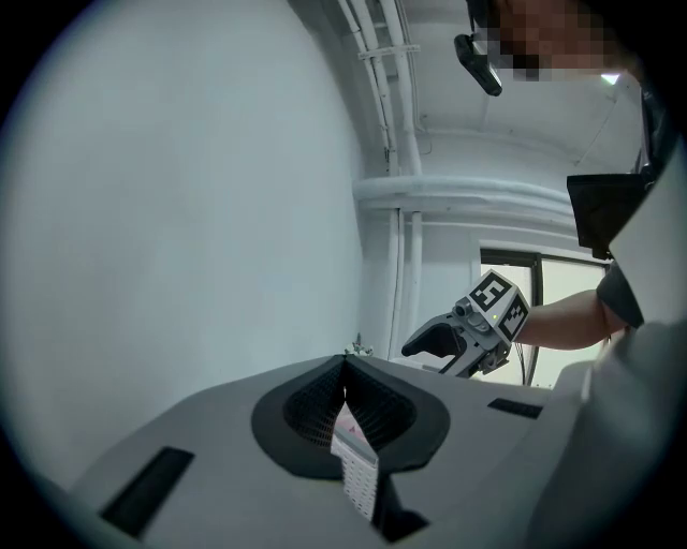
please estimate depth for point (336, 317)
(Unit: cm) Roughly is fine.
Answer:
108 centimeters
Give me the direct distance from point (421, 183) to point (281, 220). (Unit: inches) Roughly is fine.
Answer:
43 inches
